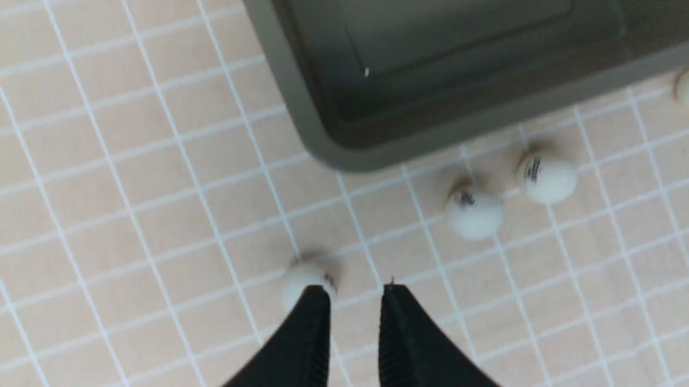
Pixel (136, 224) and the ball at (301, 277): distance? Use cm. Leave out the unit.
11.6
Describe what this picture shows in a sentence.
A dark gripper points at a beige tiled surface with a few small round whitish objects with darker ends, and a large dark grey tray at the top.
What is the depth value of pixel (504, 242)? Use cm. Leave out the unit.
36.2
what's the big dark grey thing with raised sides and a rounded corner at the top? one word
Tray
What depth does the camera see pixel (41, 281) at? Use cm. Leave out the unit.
32.0
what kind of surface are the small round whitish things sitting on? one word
Tile
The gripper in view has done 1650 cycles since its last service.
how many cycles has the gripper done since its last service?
It has done 1650 cycles since its last service.
